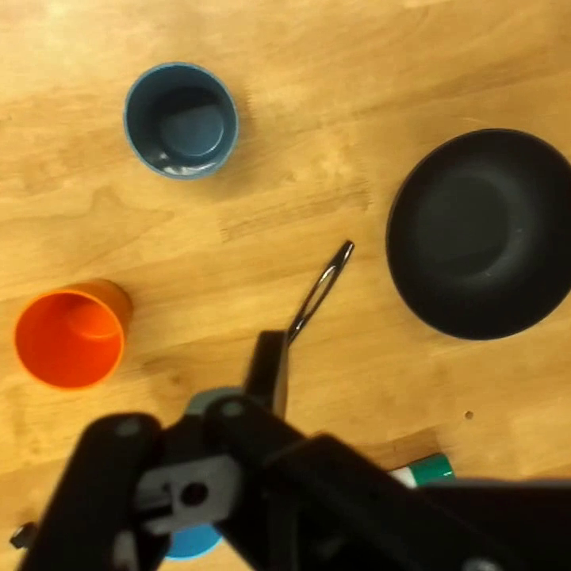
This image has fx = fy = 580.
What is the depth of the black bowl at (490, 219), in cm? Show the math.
Actual span: about 17.1 cm
Opposite edges: (488, 129), (488, 339)
Apparent span = 339 - 129 = 210 px
Distance = focal length * actual span / apparent span = 580 * 17.1 / 210 = 47.2 cm
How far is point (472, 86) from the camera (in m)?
0.500
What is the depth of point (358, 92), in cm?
48.9
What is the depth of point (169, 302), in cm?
51.2
